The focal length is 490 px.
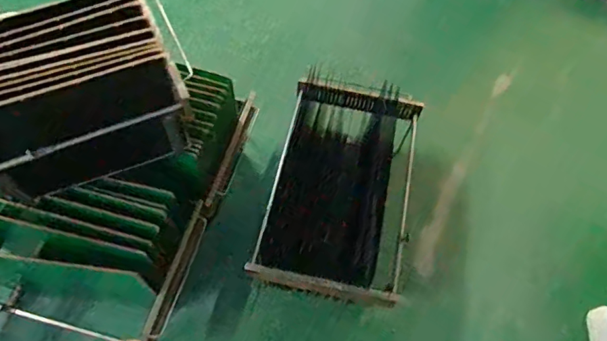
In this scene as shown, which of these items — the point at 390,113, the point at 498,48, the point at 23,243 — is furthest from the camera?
the point at 498,48

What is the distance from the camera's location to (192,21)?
212.5 cm

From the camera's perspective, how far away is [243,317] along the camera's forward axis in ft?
4.740

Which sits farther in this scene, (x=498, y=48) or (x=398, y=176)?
(x=498, y=48)

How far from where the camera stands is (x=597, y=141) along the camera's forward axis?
2197 millimetres

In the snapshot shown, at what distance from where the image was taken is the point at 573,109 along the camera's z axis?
2.213 metres

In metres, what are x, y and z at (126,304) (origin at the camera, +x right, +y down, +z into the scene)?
(-0.568, 0.431, 1.574)

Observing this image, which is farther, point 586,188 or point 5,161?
point 586,188

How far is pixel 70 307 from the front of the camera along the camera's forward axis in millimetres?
1480

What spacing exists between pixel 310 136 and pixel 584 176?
4.509 feet

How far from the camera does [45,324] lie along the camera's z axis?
135.4 cm

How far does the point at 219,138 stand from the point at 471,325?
0.938 meters

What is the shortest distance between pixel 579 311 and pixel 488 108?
0.805 metres

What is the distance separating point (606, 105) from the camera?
2177 millimetres

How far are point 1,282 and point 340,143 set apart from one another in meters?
1.075

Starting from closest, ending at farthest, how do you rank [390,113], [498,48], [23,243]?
[23,243] < [390,113] < [498,48]

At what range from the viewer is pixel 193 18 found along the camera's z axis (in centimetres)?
212.8

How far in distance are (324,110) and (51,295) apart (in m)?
1.002

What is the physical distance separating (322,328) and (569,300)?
2.578 feet

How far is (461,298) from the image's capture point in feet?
4.955

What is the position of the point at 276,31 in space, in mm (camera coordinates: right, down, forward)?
(-114, -582, 2052)

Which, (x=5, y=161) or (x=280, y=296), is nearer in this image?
(x=5, y=161)

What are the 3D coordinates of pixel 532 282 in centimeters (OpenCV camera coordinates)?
(76.6, 37.7, 164.1)
